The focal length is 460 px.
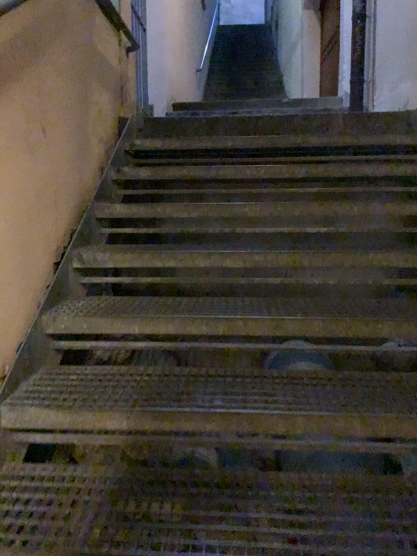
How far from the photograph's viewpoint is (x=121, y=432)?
3.97ft

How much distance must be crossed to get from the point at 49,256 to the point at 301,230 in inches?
39.0

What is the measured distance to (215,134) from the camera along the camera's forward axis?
2.82 m

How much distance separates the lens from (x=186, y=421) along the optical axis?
115 cm

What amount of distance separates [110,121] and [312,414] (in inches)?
81.3

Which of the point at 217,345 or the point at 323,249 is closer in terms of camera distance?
the point at 217,345

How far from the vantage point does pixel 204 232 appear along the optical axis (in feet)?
6.36

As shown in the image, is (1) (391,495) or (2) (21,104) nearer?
(1) (391,495)

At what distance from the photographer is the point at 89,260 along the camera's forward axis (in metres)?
1.72

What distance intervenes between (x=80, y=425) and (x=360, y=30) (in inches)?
152

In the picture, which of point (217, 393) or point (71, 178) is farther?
point (71, 178)

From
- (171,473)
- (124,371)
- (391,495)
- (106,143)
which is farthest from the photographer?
(106,143)

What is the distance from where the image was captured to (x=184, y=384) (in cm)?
138

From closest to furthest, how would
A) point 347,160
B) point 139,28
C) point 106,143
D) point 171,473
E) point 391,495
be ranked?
point 391,495
point 171,473
point 347,160
point 106,143
point 139,28

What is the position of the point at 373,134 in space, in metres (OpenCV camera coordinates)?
(0.91, -0.75, 2.52)

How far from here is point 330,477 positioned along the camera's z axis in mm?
1116

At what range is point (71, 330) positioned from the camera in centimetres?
145

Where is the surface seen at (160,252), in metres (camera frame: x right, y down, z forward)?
(-0.18, -0.08, 1.74)

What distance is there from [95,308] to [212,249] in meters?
0.52

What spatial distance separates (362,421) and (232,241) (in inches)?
37.9

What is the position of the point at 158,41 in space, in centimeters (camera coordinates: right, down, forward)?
(-49, -228, 455)

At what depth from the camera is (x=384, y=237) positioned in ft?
6.11

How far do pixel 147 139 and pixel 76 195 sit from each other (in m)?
0.94
